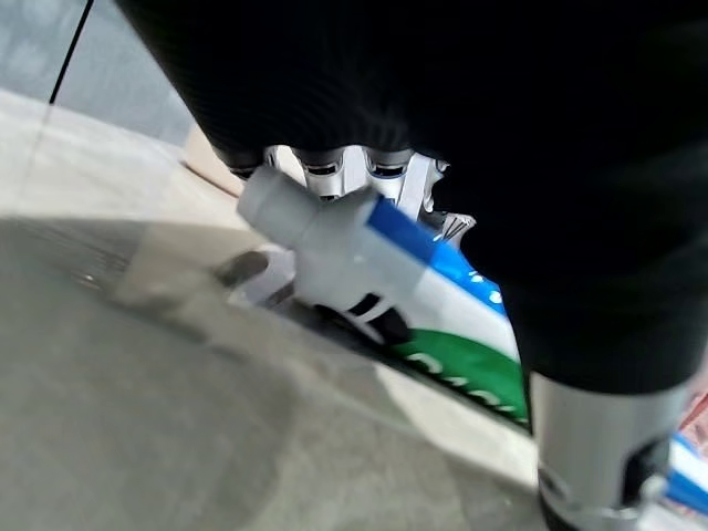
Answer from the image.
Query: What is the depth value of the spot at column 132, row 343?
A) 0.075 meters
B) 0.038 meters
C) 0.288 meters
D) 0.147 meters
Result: A
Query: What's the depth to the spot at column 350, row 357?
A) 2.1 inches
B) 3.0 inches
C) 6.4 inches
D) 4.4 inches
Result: D
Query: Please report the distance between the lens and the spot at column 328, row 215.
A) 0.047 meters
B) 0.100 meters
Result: B
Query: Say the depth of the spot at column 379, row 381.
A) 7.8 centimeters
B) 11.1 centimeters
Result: B
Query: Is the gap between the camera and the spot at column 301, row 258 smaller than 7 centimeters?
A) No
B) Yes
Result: A
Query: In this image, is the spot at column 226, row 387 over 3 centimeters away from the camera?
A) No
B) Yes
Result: B
